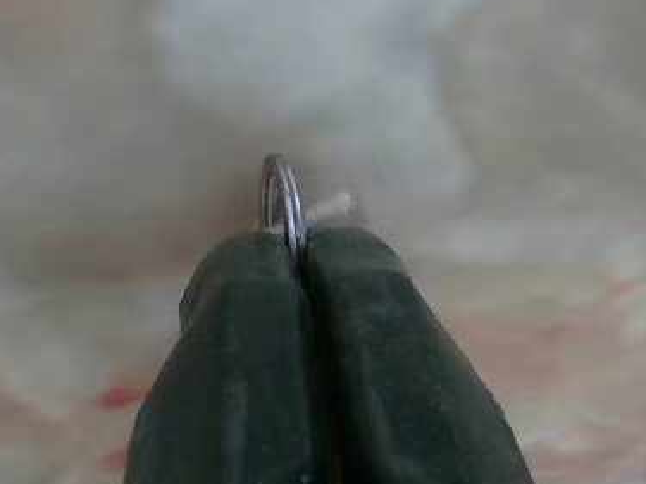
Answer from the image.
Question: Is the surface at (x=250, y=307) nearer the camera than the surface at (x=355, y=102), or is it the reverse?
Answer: surface at (x=250, y=307)

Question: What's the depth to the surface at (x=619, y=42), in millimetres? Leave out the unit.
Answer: 129

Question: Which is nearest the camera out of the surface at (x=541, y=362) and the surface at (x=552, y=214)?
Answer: surface at (x=552, y=214)

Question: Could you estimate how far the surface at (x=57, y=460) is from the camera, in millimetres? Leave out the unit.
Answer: 141

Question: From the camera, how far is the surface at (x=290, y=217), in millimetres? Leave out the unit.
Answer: 113

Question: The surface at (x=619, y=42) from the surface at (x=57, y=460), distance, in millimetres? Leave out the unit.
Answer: 136

